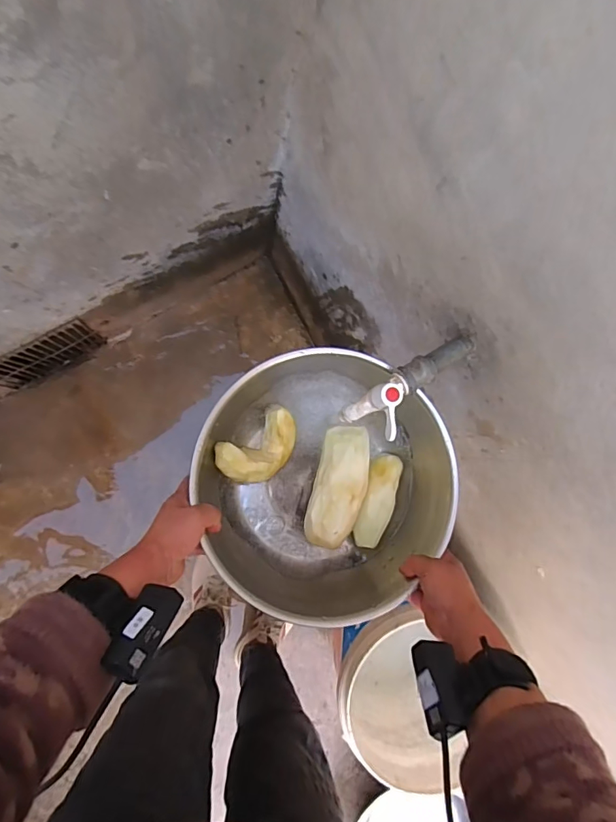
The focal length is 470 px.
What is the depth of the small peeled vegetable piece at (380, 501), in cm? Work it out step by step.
Edges: (391, 454), (366, 548)
Actual size ~ 12.6 cm
Size in the image = sqrt((391 - 366)**2 + (548 - 454)**2) = 97 px
Depth = focal length * actual size / size in the image = 470 * 12.6 / 97 = 61.1 cm
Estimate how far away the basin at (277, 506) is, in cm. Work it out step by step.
Edges: (326, 348), (326, 628)
Actual size ~ 33.5 cm
Size in the image = 628 - 348 = 280 px
Depth = focal length * actual size / size in the image = 470 * 33.5 / 280 = 56.2 cm
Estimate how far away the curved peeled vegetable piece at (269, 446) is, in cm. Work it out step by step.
Edges: (220, 473), (294, 421)
Actual size ~ 11.1 cm
Size in the image = sqrt((294 - 220)**2 + (473 - 421)**2) = 90 px
Depth = focal length * actual size / size in the image = 470 * 11.1 / 90 = 58.0 cm
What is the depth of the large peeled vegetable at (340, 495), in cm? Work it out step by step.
Edges: (355, 425), (324, 548)
Actual size ~ 15.9 cm
Size in the image = sqrt((355 - 324)**2 + (548 - 425)**2) = 127 px
Depth = focal length * actual size / size in the image = 470 * 15.9 / 127 = 58.8 cm
